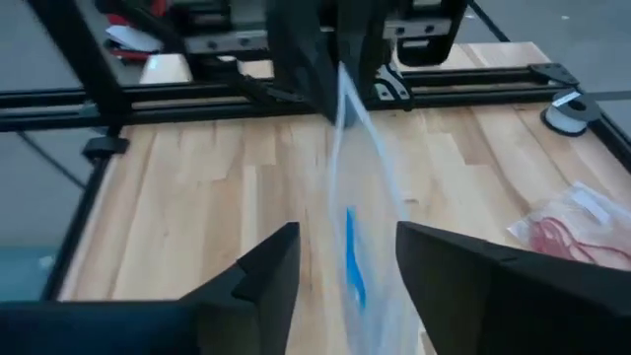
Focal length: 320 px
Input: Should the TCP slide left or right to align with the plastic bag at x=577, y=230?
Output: Right!
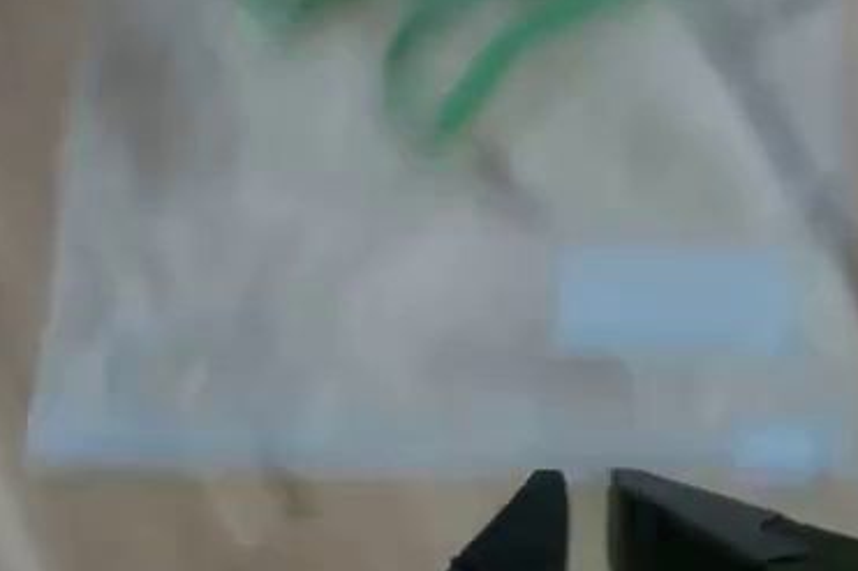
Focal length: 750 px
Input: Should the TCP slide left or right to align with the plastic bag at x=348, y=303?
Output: Left!
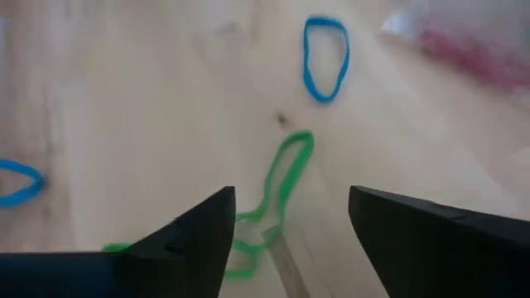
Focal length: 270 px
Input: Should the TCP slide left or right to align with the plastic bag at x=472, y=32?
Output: Right!
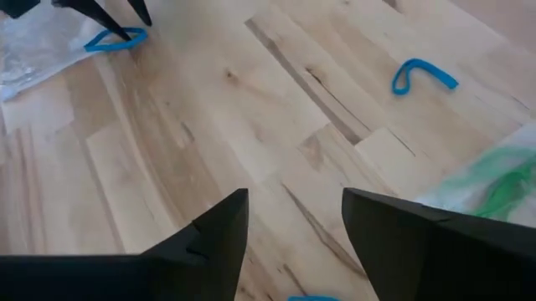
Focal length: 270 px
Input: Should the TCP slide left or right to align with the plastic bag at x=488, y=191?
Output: Right!
